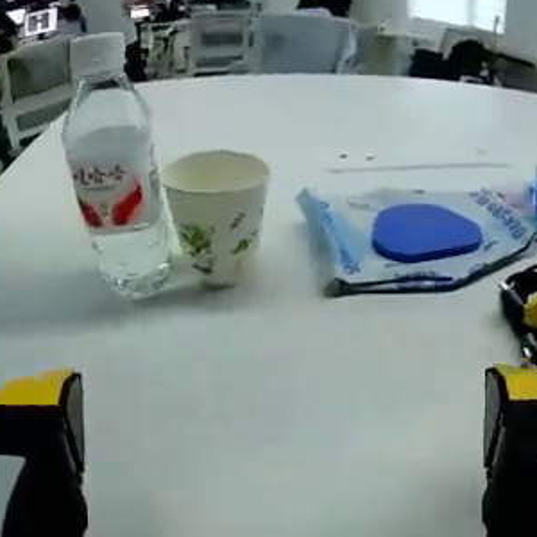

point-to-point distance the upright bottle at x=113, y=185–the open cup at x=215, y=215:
6.5cm
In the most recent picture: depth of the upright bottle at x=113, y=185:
20.4cm
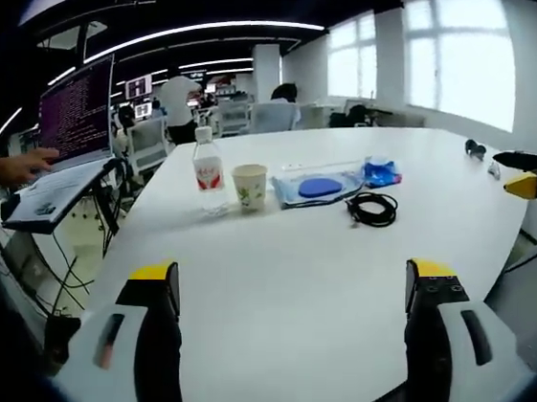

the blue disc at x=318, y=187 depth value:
48.1cm
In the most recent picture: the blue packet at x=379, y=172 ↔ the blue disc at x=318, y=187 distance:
19.9cm
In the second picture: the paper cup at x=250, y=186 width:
6.0cm
